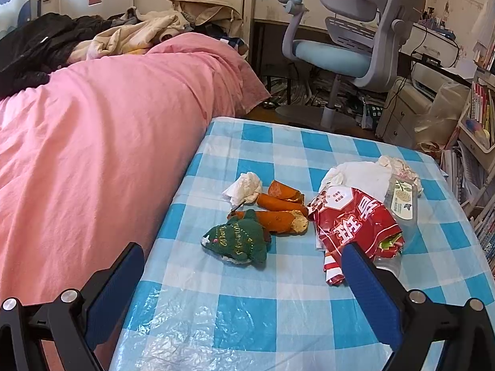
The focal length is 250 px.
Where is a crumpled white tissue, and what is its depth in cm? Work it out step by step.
Pixel: (245, 187)
Opposite edges: (234, 182), (255, 203)
Apparent size = sqrt((255 - 234)^2 + (203 - 182)^2) = 30 px
Actual size: about 3.7 cm
Distance = focal length * actual size / apparent size = 250 * 3.7 / 30 = 30.8 cm
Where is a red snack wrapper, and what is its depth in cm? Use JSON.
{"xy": [355, 222], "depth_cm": 25.0}
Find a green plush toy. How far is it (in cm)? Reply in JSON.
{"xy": [237, 240], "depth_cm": 24.0}
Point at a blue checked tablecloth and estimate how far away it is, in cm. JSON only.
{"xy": [243, 315], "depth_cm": 19.9}
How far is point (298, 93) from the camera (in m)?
1.490
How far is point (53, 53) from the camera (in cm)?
58.4
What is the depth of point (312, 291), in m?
0.222
